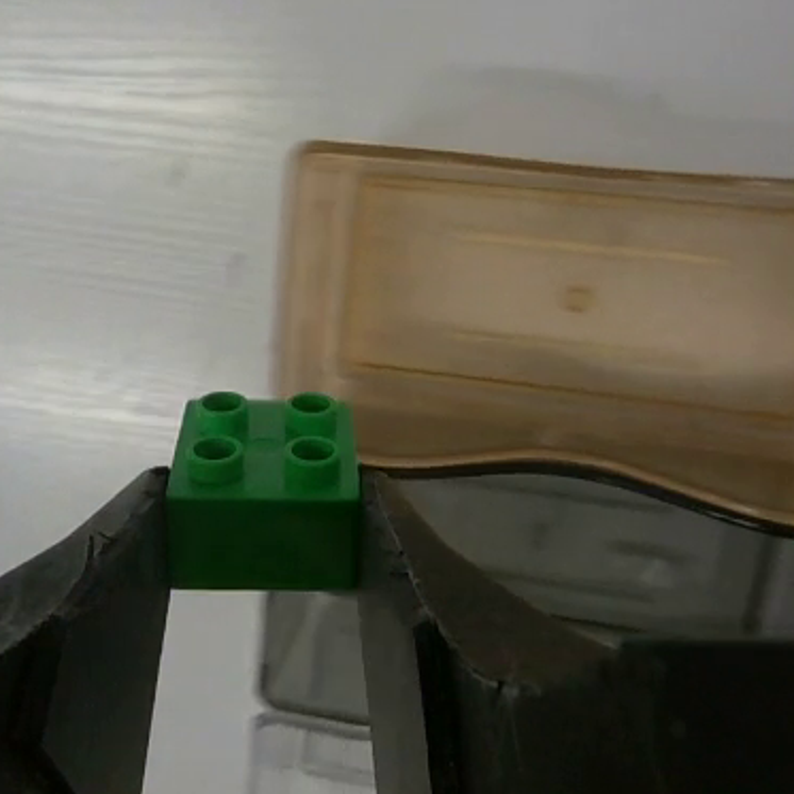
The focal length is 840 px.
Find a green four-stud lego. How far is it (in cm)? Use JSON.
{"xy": [265, 492], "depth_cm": 13.3}
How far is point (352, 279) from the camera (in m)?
0.272
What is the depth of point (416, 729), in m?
0.072
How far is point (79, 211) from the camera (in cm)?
28.6
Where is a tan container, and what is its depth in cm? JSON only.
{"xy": [597, 339], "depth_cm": 26.1}
